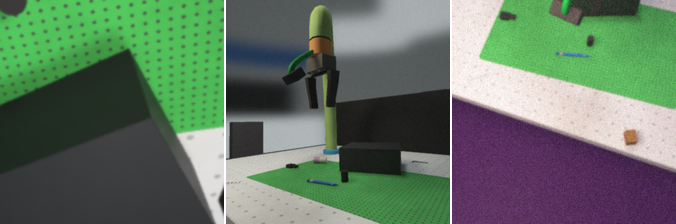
Quick one: depth of the box @ (74,176)?
1. 31.1 cm
2. 14.7 cm
1
What's the depth of point (104,174) in this frame?
1. 134.6 cm
2. 64.9 cm
3. 279.0 cm
4. 31.3 cm
4
From the camera, how far is point (24,35)?
1. 18.4 cm
2. 30.6 cm
2
depth from camera for point (56,47)
1. 60.3 cm
2. 114.0 cm
3. 31.9 cm
3
the depth at point (135,25)?
1. 31.7 cm
2. 67.1 cm
1
Let me know the depth of point (100,84).
1. 17.5 cm
2. 31.7 cm
3. 57.4 cm
2
